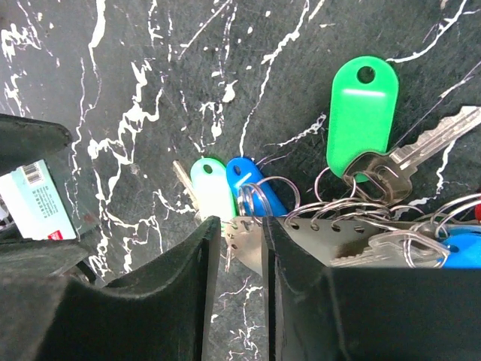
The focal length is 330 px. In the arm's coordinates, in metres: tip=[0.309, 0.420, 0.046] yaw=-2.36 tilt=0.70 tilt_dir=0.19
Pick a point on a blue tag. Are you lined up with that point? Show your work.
Blue tag: at (243, 172)
Where the gripper would land if it went straight down: (261, 204)
Gap right in the picture ≈ -0.013 m
Gap up in the picture ≈ 0.012 m
Picture right, in the arm's axes = (cos(yaw), sin(yaw)) = (cos(-2.36), sin(-2.36)) = (-0.710, -0.704)
Picture up, in the arm's axes = (-sin(yaw), cos(yaw)) = (0.704, -0.710)
Move = gap right · picture right + gap up · picture up = -0.013 · (-0.710, -0.704) + 0.012 · (0.704, -0.710) = (0.018, 0.001) m
Goal = tip + move = (0.309, 0.420) + (0.018, 0.001) = (0.327, 0.421) m
Distance to move = √(0.018² + 0.001²) = 0.018 m
Lined up (within 0.02 m)? 0.018 < 0.02, so yes
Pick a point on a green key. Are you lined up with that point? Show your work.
Green key: at (364, 89)
Where the gripper would land if it went straight down: (261, 204)
Gap right in the picture ≈ 0.042 m
Gap up in the picture ≈ 0.061 m
Picture right, in the arm's axes = (cos(yaw), sin(yaw)) = (cos(-2.36), sin(-2.36)) = (-0.710, -0.704)
Picture up, in the arm's axes = (-sin(yaw), cos(yaw)) = (0.704, -0.710)
Move = gap right · picture right + gap up · picture up = 0.042 · (-0.710, -0.704) + 0.061 · (0.704, -0.710) = (0.013, -0.073) m
Goal = tip + move = (0.309, 0.420) + (0.013, -0.073) = (0.322, 0.347) m
Distance to move = √(0.013² + (-0.073)²) = 0.074 m
Lined up (within 0.02 m)? 0.074 ≥ 0.02, so no
